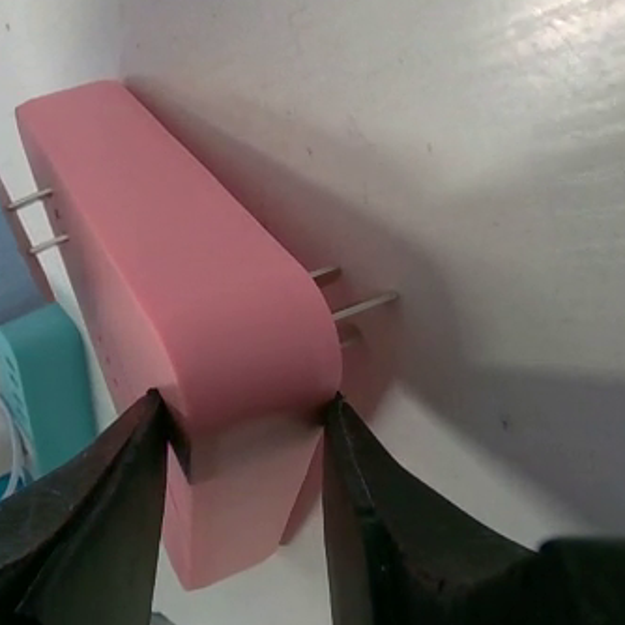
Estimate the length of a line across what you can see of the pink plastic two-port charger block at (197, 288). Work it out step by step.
True size ≈ 12.5 cm
Endpoints: (124, 87), (284, 528)
Apparent size = √((284 − 124)² + (528 − 87)²) = 469 px
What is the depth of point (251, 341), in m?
0.13
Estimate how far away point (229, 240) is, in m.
0.14
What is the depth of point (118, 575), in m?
0.10
